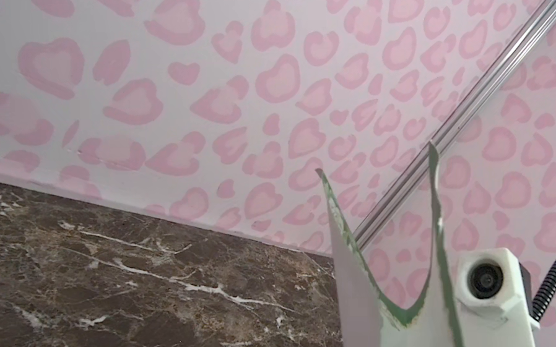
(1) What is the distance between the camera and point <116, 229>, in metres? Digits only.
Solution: 0.564
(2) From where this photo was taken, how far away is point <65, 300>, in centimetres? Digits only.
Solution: 44.1
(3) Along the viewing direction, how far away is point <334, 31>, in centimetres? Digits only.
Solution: 62.7
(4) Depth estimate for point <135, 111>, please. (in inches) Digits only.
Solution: 22.6
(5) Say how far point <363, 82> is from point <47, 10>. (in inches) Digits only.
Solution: 16.9
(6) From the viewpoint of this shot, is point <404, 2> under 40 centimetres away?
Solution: nope
